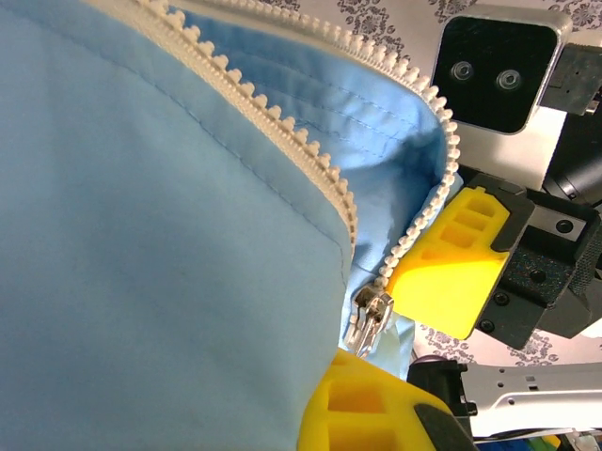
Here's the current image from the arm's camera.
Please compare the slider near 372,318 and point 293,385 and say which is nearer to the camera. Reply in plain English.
Point 293,385 is nearer.
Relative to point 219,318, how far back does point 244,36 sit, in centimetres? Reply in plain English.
It's 6.1 cm deeper.
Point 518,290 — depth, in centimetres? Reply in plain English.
It's roughly 16.1 cm from the lens.
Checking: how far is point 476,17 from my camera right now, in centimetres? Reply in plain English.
The depth is 13.9 cm.
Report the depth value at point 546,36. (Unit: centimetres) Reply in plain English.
Around 13.0 cm.
